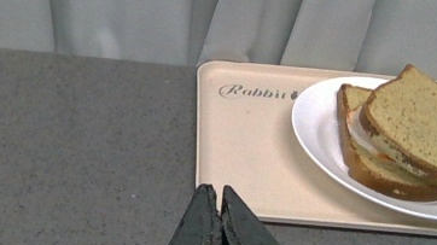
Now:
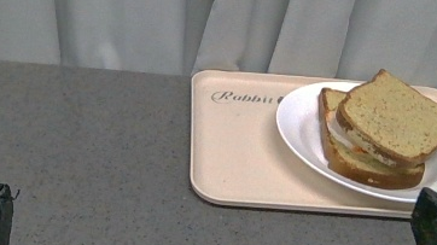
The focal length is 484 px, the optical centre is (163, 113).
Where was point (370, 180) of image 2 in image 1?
[395, 191]
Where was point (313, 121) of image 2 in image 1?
[331, 121]
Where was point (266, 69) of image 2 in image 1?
[278, 60]
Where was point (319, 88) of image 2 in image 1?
[338, 84]
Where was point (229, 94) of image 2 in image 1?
[239, 88]
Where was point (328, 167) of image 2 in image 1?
[349, 174]
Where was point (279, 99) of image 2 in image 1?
[293, 95]
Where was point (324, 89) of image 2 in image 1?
[343, 86]
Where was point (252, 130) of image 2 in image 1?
[264, 130]
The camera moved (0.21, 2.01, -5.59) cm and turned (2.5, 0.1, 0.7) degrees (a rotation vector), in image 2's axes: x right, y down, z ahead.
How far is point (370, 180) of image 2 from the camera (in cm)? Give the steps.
Match in image 1: (395, 191)
Lens distortion: small
Corrected for the turn = (395, 191) rotated by (-2.5, -0.1, -0.7) degrees = (397, 210)
Parallax in y = 210 - 180 = 30 px
Pixels from centre = 210 - 113 = 97 px
Depth = (focal length * move down - pixels from centre * move ahead) / parallax = (484 * 2.01 - 97 * (-5.59)) / 30 = (972.84 - (-542.23)) / 30 = 1515.07 / 30 = 50.5 cm
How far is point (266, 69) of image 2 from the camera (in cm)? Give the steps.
Match in image 1: (278, 60)
Lens distortion: small
Corrected for the turn = (278, 60) rotated by (-2.5, -0.1, -0.7) degrees = (276, 80)
Parallax in y = 80 - 69 = 11 px
Pixels from centre = 80 - 113 = -33 px
Depth = (focal length * move down - pixels from centre * move ahead) / parallax = (484 * 2.01 - (-33) * (-5.59)) / 11 = (972.84 - 184.47) / 11 = 788.37 / 11 = 71.7 cm
